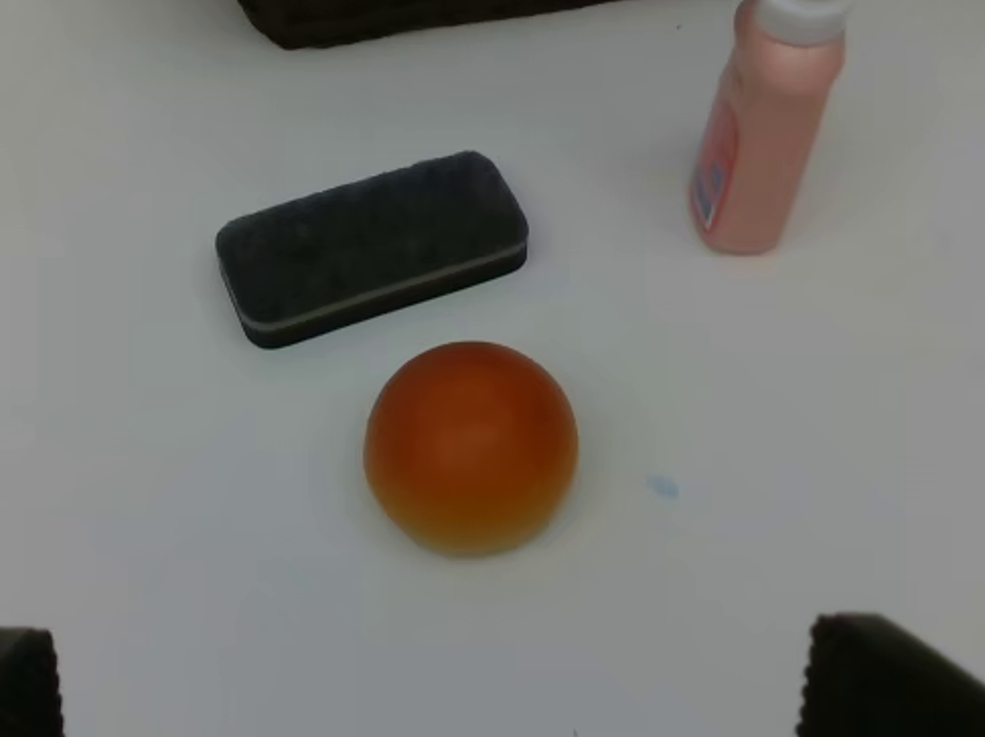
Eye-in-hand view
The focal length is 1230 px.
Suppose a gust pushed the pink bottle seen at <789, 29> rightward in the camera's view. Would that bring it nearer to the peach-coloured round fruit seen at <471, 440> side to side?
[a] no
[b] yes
a
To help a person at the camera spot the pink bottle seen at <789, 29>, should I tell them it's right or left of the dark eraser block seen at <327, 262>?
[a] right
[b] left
a
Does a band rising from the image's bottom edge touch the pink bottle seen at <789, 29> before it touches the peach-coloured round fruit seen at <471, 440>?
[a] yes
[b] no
b
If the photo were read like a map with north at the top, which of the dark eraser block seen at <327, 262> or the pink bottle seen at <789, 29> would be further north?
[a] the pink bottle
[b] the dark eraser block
a
